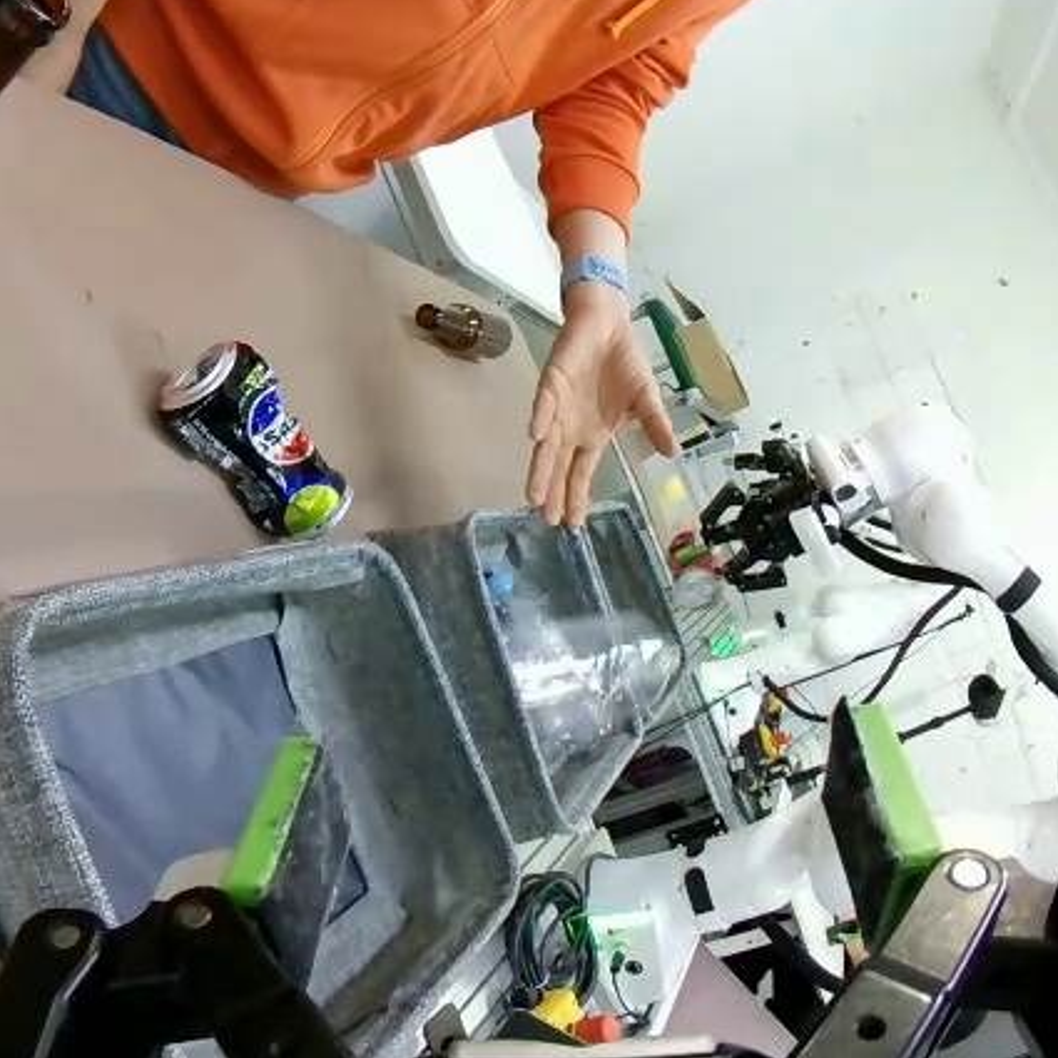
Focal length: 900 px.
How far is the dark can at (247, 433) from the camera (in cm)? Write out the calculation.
True size ~ 12.8 cm
Endpoints: (193, 369), (328, 529)
Size in the image = sqrt((328 - 193)**2 + (529 - 369)**2) = 209 px
Depth = focal length * true size / size in the image = 900 * 12.8 / 209 = 55.1 cm
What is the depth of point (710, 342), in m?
2.56
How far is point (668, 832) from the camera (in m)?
2.29
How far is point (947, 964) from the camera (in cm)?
7.6
